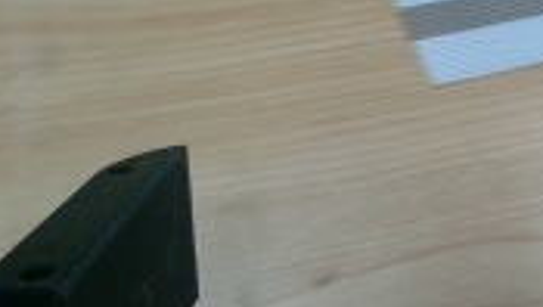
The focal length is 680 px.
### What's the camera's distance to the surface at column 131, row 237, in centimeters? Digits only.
8.2

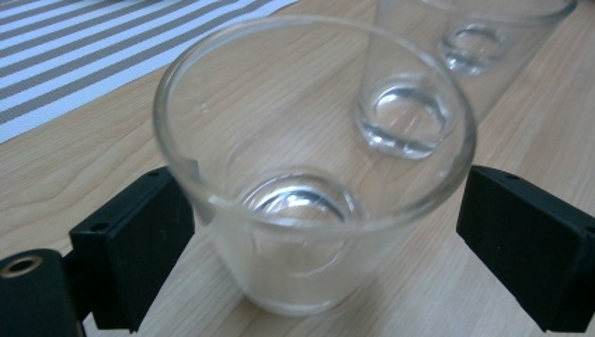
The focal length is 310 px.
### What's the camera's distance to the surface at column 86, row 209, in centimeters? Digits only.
14.4

